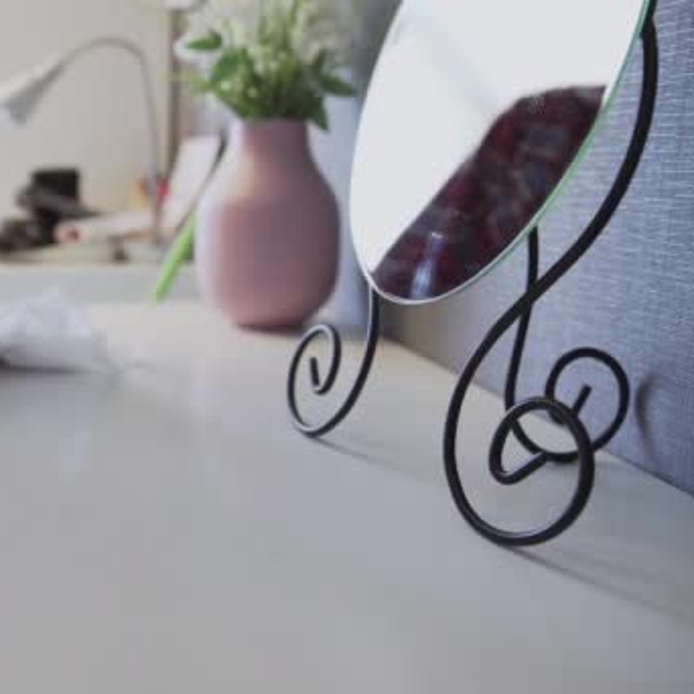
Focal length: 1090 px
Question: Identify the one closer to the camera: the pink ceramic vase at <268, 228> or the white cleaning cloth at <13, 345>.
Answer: the white cleaning cloth

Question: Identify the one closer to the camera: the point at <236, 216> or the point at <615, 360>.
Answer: the point at <615, 360>

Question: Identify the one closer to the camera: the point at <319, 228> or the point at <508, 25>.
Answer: the point at <508, 25>

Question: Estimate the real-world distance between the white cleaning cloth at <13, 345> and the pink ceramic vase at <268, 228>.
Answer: 10.1 inches

